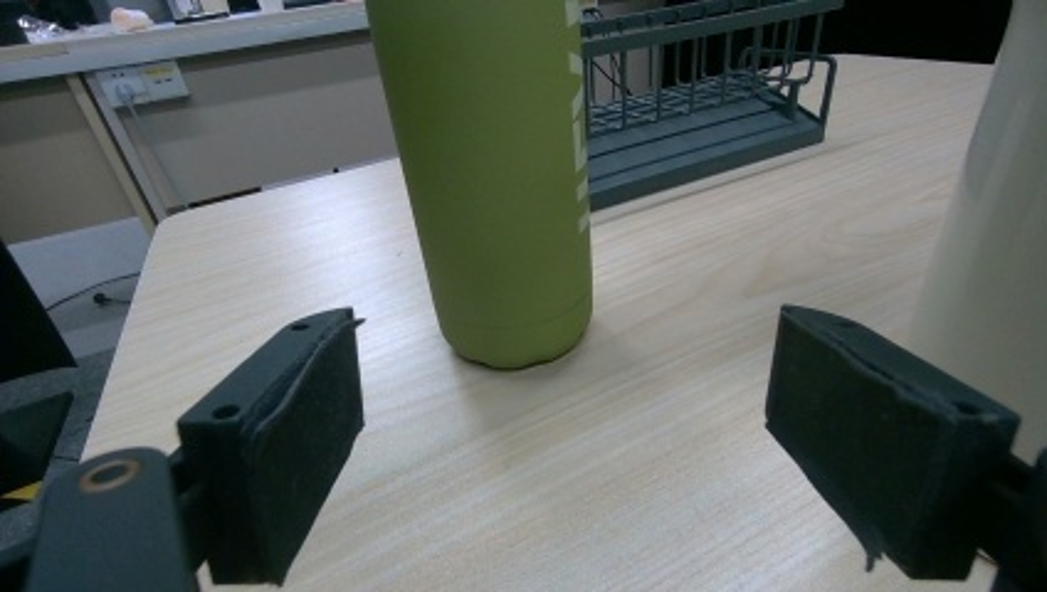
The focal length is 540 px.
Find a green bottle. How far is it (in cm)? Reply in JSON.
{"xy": [477, 57], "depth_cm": 16.2}
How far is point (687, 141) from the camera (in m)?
0.393
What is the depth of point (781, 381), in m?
0.094
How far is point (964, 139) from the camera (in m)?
0.398
